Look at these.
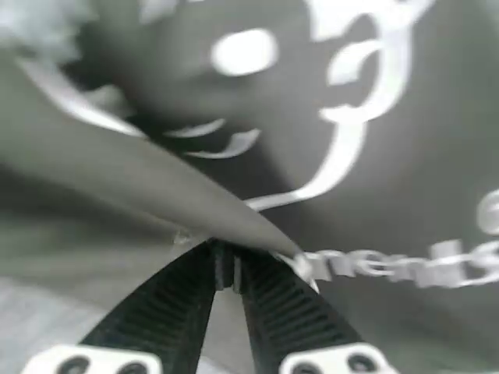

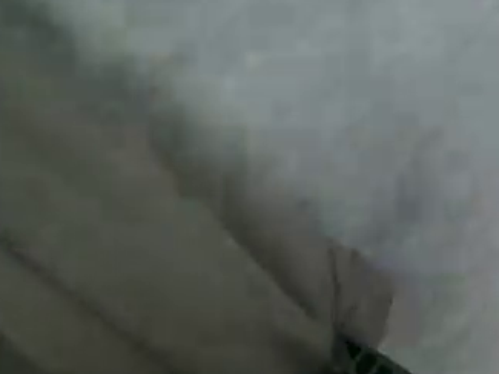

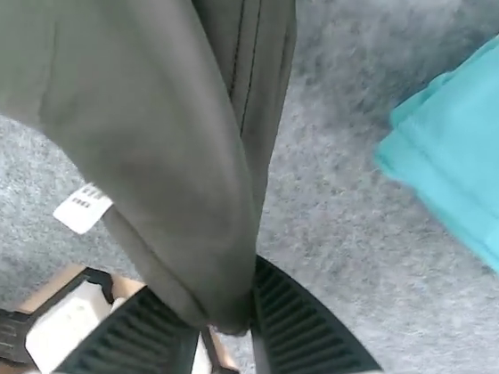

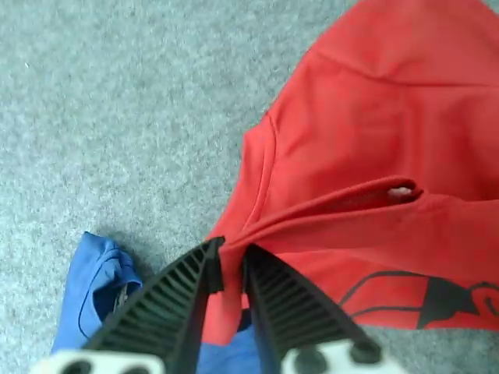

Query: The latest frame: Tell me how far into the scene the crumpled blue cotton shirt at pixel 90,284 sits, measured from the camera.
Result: 9.4 inches.
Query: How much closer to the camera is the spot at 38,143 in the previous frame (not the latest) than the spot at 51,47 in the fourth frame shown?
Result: 5.2 inches.
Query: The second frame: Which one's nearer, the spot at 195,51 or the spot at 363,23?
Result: The spot at 195,51.
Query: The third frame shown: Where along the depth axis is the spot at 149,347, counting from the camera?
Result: 3.5 inches.
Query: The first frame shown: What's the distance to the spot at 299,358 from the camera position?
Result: 2.9 inches.
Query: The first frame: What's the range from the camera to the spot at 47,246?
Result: 5.1 inches.
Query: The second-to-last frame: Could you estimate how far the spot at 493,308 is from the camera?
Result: 9.1 inches.
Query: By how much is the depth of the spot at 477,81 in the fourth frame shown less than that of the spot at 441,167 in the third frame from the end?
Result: 2.3 inches.
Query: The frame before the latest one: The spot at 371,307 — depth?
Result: 9.2 inches.
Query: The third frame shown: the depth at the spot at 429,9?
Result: 6.5 inches.
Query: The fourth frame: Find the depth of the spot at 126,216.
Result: 11.4 inches.
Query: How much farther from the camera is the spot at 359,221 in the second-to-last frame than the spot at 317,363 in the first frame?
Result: 5.3 inches.
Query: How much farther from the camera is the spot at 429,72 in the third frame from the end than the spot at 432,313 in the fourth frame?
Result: 2.6 inches.
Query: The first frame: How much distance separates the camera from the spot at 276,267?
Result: 4.4 inches.
